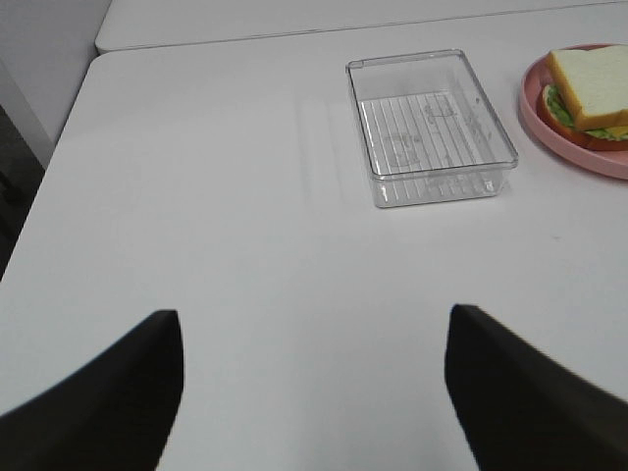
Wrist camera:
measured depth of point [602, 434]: 2.6 in
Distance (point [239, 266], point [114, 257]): 4.7 in
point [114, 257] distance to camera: 17.7 in
